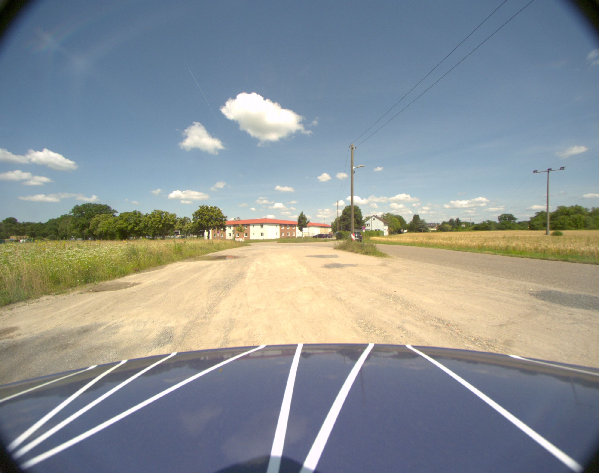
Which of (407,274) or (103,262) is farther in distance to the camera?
(103,262)

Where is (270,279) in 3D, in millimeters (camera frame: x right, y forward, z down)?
(-1091, 7588, 1474)

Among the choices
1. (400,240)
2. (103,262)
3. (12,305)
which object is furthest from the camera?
(400,240)

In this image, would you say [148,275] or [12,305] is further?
[148,275]

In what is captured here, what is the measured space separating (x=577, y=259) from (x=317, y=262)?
35.0 feet

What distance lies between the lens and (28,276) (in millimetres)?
5737

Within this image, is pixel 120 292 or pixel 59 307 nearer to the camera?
pixel 59 307

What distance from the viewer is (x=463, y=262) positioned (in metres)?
9.39

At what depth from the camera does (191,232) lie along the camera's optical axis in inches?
2309

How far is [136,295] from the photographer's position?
19.7ft

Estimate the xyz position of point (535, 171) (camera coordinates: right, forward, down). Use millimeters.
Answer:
(44997, 40260, -12900)

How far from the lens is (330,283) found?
6.86 m

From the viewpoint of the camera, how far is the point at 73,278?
6.81 meters

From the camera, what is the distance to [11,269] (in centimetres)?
653

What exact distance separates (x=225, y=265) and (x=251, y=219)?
6791cm

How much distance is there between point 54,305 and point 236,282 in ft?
14.6

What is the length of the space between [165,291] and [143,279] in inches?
108

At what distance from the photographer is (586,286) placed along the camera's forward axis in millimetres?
5329

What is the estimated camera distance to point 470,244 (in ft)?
47.9

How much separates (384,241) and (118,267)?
24494 millimetres

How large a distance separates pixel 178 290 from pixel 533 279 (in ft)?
35.0

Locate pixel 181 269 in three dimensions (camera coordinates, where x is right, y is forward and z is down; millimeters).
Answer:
(-5959, 10566, 1559)

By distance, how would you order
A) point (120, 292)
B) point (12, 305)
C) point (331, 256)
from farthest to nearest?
point (331, 256) > point (120, 292) > point (12, 305)
